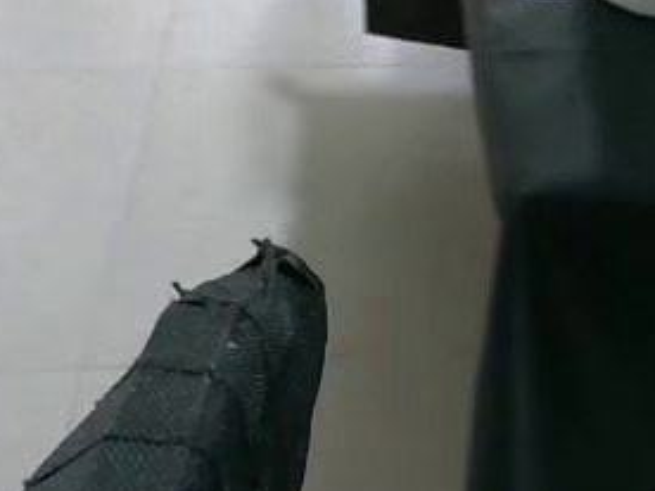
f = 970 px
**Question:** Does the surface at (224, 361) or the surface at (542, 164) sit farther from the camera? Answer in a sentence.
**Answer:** Between the surface at (542, 164) and the surface at (224, 361), the one that lies farther from the camera is the surface at (542, 164).

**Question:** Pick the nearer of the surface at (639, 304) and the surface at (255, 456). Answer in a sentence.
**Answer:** Comparing the surface at (639, 304) and the surface at (255, 456), the smaller distance from the camera belongs to the surface at (255, 456).

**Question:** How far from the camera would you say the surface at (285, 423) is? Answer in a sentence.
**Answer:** In this image, the depth of the surface at (285, 423) is roughly 9.0 centimeters.

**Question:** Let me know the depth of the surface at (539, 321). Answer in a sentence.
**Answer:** The range from the camera to the surface at (539, 321) is 22.5 centimeters.

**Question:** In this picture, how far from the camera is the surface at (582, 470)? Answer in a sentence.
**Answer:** The distance from the camera to the surface at (582, 470) is 24.5 centimeters.

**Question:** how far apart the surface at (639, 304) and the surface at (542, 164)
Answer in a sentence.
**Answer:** The Euclidean distance from the surface at (639, 304) to the surface at (542, 164) measures 4.2 centimeters.

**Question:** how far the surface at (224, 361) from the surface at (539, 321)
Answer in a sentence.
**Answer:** The surface at (224, 361) and the surface at (539, 321) are 15.6 centimeters apart.

